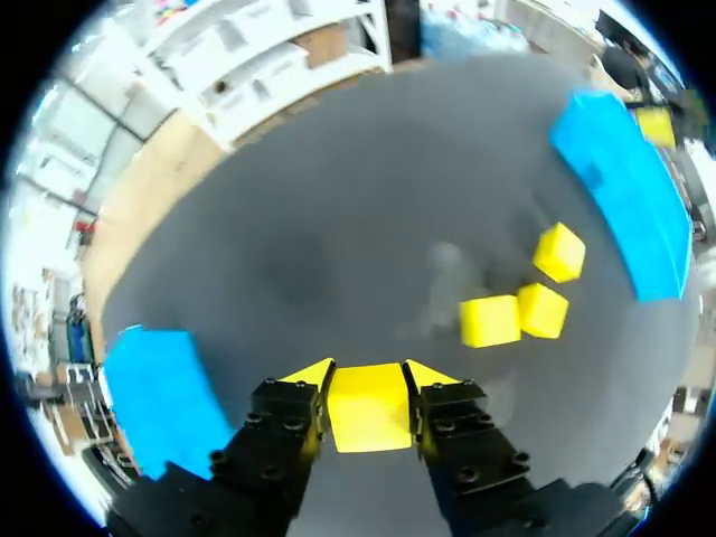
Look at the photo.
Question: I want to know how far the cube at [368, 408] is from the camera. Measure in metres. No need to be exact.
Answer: Its depth is about 0.09 metres.

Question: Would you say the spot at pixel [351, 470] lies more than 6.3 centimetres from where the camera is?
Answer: yes

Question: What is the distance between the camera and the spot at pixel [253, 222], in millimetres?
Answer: The camera is 196 millimetres from the spot at pixel [253, 222].

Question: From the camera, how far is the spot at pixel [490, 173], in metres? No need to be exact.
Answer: Around 0.18 metres.

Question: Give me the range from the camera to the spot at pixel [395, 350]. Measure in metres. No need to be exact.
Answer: Close to 0.17 metres.

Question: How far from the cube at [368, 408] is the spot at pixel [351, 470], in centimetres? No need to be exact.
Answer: 12 centimetres

